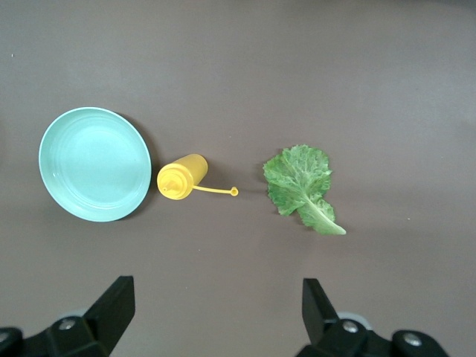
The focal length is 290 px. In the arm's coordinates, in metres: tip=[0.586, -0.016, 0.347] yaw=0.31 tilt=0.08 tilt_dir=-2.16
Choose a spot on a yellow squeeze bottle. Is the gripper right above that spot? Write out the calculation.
Yellow squeeze bottle: pixel (181, 176)
Where the gripper would land: (243, 181)
Gap right in the picture ≈ -0.073 m
Gap up in the picture ≈ 0.032 m
Picture right, in the arm's axes = (cos(yaw), sin(yaw)) = (cos(0.31), sin(0.31)) = (0.952, 0.305)
Picture up, in the arm's axes = (-sin(yaw), cos(yaw)) = (-0.305, 0.952)
Move = gap right × picture right + gap up × picture up = -0.073 × (0.952, 0.305) + 0.032 × (-0.305, 0.952) = (-0.079, 0.008) m
Goal = tip + move = (0.586, -0.016) + (-0.079, 0.008) = (0.507, -0.008) m
Length of the move = √((-0.079)² + 0.008²) = 0.079 m
Lined up (within 0.02 m)? 0.079 ≥ 0.02, so no
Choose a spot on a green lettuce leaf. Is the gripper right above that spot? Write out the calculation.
Green lettuce leaf: pixel (298, 172)
Where the gripper would land: (243, 181)
Gap right in the picture ≈ 0.093 m
Gap up in the picture ≈ 0.016 m
Picture right, in the arm's axes = (cos(yaw), sin(yaw)) = (cos(0.31), sin(0.31)) = (0.952, 0.305)
Picture up, in the arm's axes = (-sin(yaw), cos(yaw)) = (-0.305, 0.952)
Move = gap right × picture right + gap up × picture up = 0.093 × (0.952, 0.305) + 0.016 × (-0.305, 0.952) = (0.084, 0.044) m
Goal = tip + move = (0.586, -0.016) + (0.084, 0.044) = (0.670, 0.028) m
Length of the move = √(0.084² + 0.044²) = 0.095 m
Lined up (within 0.02 m)? 0.095 ≥ 0.02, so no
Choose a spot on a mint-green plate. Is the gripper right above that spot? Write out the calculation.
Mint-green plate: pixel (93, 158)
Where the gripper would land: (243, 181)
Gap right in the picture ≈ -0.267 m
Gap up in the picture ≈ 0.045 m
Picture right, in the arm's axes = (cos(yaw), sin(yaw)) = (cos(0.31), sin(0.31)) = (0.952, 0.305)
Picture up, in the arm's axes = (-sin(yaw), cos(yaw)) = (-0.305, 0.952)
Move = gap right × picture right + gap up × picture up = -0.267 × (0.952, 0.305) + 0.045 × (-0.305, 0.952) = (-0.268, -0.039) m
Goal = tip + move = (0.586, -0.016) + (-0.268, -0.039) = (0.318, -0.055) m
Length of the move = √((-0.268)² + (-0.039)²) = 0.271 m
Lined up (within 0.02 m)? 0.271 ≥ 0.02, so no
